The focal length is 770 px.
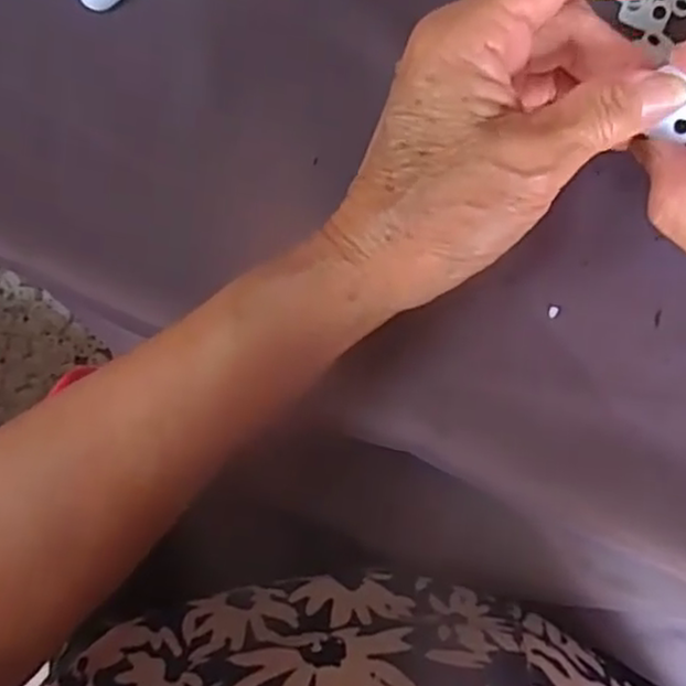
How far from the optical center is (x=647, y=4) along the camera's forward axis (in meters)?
0.283

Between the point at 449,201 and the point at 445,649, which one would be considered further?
the point at 445,649

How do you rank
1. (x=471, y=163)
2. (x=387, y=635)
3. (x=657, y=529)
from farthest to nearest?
(x=387, y=635) > (x=657, y=529) > (x=471, y=163)

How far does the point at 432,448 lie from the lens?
0.945 ft

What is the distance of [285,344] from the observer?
235 mm

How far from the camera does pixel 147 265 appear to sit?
0.291m

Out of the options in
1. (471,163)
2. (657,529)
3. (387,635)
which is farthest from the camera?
(387,635)

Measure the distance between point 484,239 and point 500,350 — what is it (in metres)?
0.065

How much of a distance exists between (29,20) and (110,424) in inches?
6.61

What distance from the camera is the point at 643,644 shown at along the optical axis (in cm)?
34.2

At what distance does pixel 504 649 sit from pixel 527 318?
0.131 m

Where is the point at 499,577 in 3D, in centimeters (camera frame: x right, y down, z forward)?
(7.0, 10.4, 35.0)

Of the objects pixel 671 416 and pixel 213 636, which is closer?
pixel 671 416

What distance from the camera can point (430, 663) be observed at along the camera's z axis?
0.299 metres

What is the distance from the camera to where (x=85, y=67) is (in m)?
0.295

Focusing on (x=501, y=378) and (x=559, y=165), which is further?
(x=501, y=378)

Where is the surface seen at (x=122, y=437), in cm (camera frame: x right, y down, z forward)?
(-6.8, 2.9, 24.4)

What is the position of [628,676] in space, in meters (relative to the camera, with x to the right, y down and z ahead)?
(0.127, 0.147, 0.348)

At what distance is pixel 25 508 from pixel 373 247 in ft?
0.438

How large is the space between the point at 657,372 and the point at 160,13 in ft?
0.772

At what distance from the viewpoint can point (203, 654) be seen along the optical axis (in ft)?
1.078

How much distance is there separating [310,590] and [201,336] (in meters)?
0.145

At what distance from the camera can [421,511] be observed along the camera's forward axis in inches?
13.38
